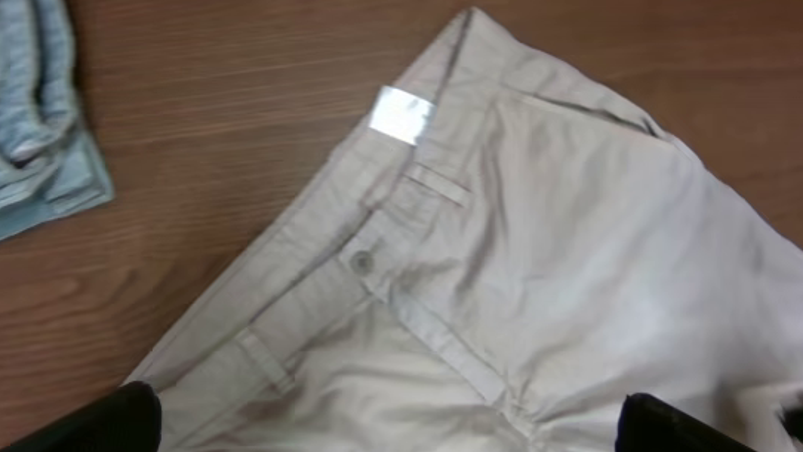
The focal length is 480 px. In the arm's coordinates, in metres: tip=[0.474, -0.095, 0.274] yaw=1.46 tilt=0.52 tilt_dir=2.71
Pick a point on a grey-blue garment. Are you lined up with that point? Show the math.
Grey-blue garment: pixel (9, 163)
Where the gripper would land: (325, 297)
Error right in the image ≈ -0.192 m
Error up in the image ≈ 0.085 m
Image right, in the arm's axes = (cos(yaw), sin(yaw)) = (cos(1.46), sin(1.46)) = (0.111, 0.994)
Image up, in the arm's axes = (-sin(yaw), cos(yaw)) = (-0.994, 0.111)
Move = error right × image right + error up × image up = -0.192 × (0.111, 0.994) + 0.085 × (-0.994, 0.111) = (-0.106, -0.181) m
Goal = tip + move = (0.474, -0.095) + (-0.106, -0.181) = (0.368, -0.276) m
Distance to move = √((-0.106)² + (-0.181)²) = 0.210 m
Lined up (within 0.02 m)? 0.210 ≥ 0.02, so no
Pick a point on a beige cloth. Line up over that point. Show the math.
Beige cloth: pixel (510, 273)
Where the gripper would land: (325, 297)
Error right in the image ≈ 0.152 m
Error up in the image ≈ 0.020 m
Image right, in the arm's axes = (cos(yaw), sin(yaw)) = (cos(1.46), sin(1.46)) = (0.111, 0.994)
Image up, in the arm's axes = (-sin(yaw), cos(yaw)) = (-0.994, 0.111)
Move = error right × image right + error up × image up = 0.152 × (0.111, 0.994) + 0.020 × (-0.994, 0.111) = (-0.003, 0.153) m
Goal = tip + move = (0.474, -0.095) + (-0.003, 0.153) = (0.471, 0.058) m
Distance to move = √((-0.003)² + 0.153²) = 0.153 m
Already lined up (within 0.02 m)? 0.153 ≥ 0.02, so no
